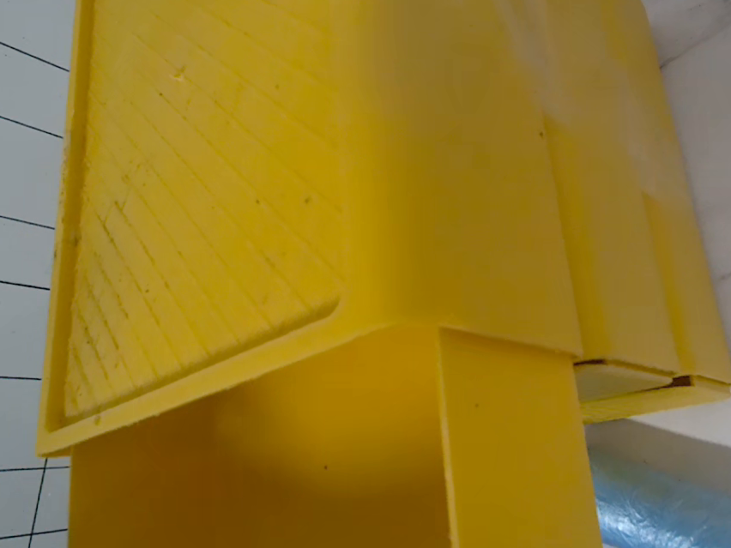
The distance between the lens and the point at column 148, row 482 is 25.1cm.
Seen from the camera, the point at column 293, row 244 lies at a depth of 13.5cm.
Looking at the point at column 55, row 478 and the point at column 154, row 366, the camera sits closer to the point at column 154, row 366.
